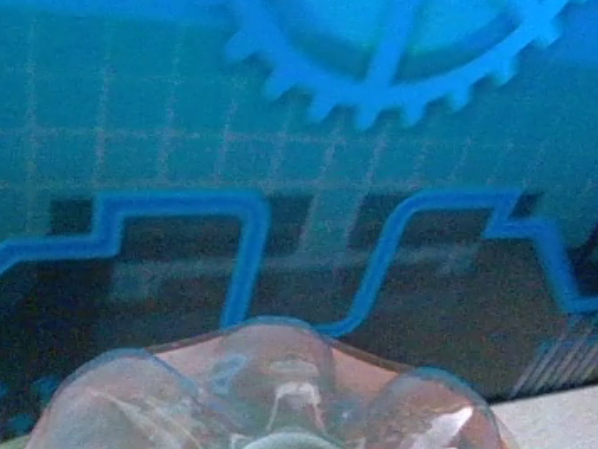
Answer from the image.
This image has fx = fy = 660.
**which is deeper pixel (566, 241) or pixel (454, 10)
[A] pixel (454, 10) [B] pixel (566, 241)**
B

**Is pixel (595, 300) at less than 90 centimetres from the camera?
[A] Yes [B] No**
A

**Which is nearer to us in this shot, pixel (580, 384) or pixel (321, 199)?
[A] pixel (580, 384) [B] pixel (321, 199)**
B

